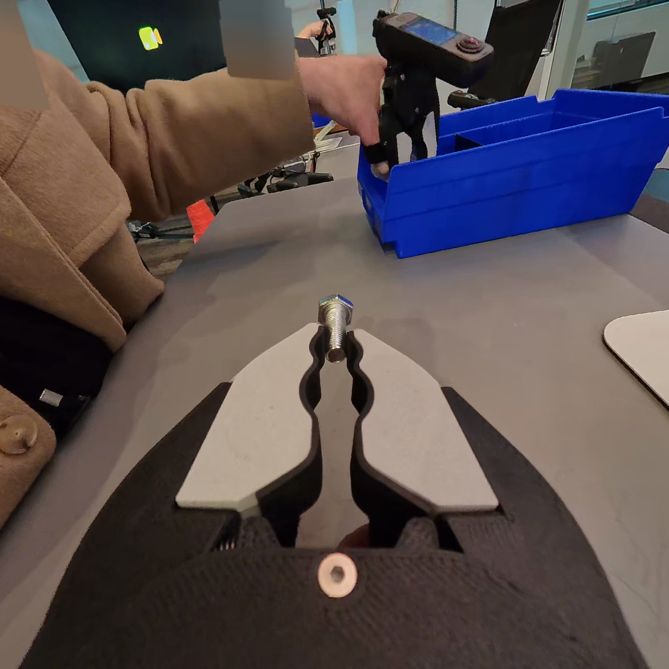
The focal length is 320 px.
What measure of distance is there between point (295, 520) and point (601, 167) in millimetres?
422

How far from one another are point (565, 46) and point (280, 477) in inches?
222.78

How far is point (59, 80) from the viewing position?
30.8 cm

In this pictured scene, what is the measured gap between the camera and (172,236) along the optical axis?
3.148 metres

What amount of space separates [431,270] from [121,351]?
34.0cm

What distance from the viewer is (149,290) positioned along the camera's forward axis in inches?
15.14

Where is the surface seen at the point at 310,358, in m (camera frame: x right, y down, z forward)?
(-0.008, 0.008, 0.106)

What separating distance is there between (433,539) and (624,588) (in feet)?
0.471

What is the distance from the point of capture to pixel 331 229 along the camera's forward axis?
0.495 metres

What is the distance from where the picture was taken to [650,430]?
0.177 metres

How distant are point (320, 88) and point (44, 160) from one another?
0.280 metres

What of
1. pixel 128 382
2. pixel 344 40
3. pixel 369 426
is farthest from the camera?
pixel 344 40

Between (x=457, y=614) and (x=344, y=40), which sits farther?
(x=344, y=40)

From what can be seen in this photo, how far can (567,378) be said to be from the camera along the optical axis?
8.39 inches

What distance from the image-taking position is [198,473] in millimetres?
69

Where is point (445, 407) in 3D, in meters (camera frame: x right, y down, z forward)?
(0.031, 0.020, 0.087)

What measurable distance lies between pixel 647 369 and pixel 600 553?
0.421 ft

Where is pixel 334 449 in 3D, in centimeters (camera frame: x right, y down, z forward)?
(0.0, 7.5, 20.5)

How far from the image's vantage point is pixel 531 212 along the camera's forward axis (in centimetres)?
35.7

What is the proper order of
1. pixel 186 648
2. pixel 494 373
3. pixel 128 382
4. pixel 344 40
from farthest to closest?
pixel 344 40
pixel 128 382
pixel 494 373
pixel 186 648

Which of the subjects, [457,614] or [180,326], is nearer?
[457,614]

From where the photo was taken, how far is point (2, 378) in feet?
0.689

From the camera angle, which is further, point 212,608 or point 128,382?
point 128,382
